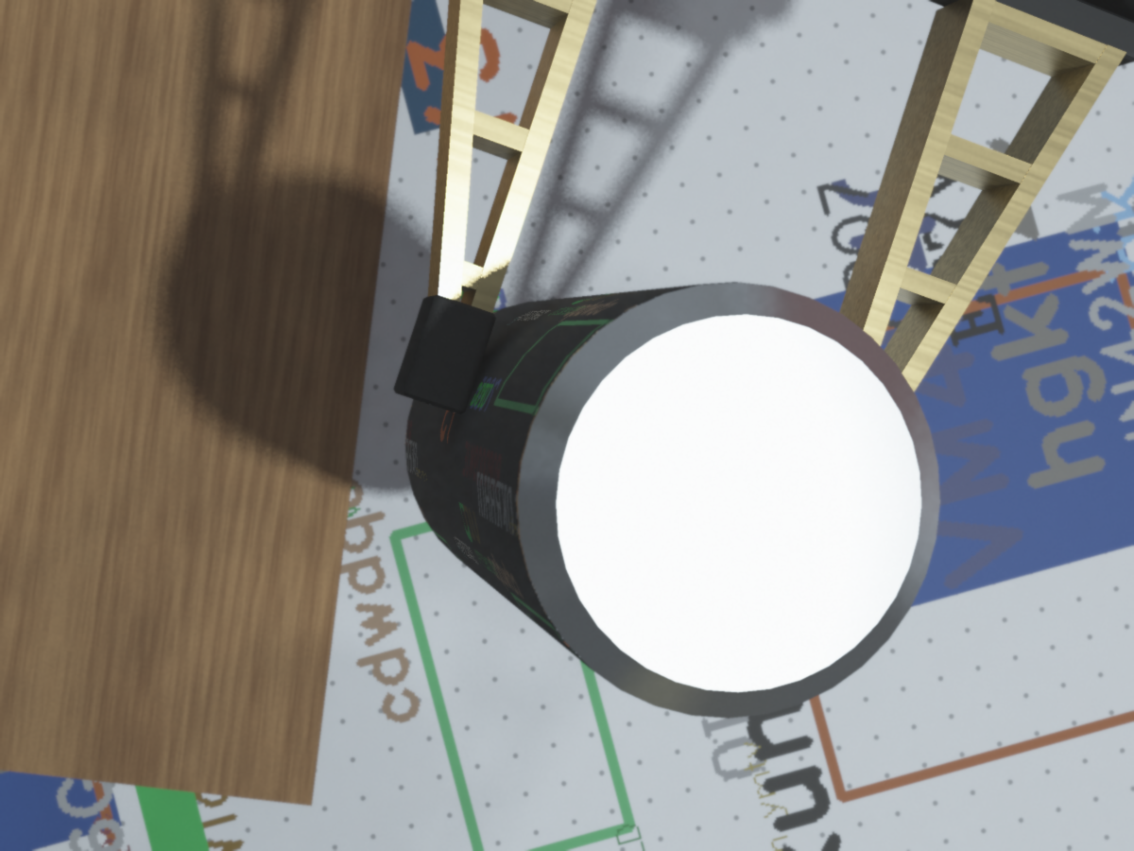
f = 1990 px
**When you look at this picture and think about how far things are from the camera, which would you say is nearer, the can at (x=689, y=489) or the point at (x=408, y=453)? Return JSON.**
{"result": "can at (x=689, y=489)"}

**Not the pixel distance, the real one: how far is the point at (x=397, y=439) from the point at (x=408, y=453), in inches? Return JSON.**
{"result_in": 5.7}

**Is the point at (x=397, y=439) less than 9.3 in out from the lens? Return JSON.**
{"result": false}

